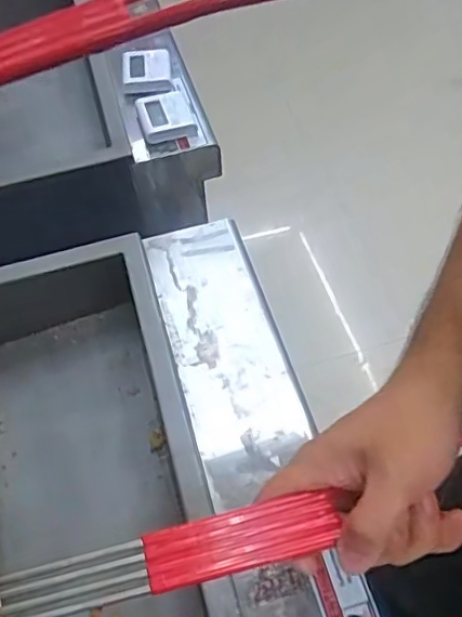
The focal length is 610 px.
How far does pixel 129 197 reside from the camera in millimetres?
609

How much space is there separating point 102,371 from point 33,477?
103mm

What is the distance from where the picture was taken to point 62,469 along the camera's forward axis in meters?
0.505

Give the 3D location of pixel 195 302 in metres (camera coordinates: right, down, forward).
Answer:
(-0.030, -0.005, 0.500)

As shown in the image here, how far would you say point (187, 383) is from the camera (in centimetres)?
46.0

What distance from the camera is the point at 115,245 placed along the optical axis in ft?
1.698

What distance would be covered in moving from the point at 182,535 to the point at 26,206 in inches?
14.71

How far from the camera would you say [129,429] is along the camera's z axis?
51.5 centimetres

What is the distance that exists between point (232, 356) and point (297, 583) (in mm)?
164

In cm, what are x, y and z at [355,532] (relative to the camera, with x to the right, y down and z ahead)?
(6.2, 11.2, 31.6)

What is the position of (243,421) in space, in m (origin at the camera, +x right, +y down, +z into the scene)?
(0.009, 0.081, 0.442)

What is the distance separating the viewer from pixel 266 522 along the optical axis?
0.337 meters

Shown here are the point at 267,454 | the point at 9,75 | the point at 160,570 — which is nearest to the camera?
the point at 9,75

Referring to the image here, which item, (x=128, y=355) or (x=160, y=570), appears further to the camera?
(x=128, y=355)

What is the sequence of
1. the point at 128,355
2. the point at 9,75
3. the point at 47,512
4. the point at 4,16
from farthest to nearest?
the point at 4,16 → the point at 128,355 → the point at 47,512 → the point at 9,75

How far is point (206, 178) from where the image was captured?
2.059 feet

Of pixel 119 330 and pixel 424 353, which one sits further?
pixel 119 330

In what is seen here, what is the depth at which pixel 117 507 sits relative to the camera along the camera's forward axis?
0.485m

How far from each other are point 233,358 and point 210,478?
0.310 feet

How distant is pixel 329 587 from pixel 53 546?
21.6 cm

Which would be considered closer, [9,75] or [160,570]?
[9,75]

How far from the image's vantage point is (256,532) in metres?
0.334

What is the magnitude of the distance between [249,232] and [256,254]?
3.0cm
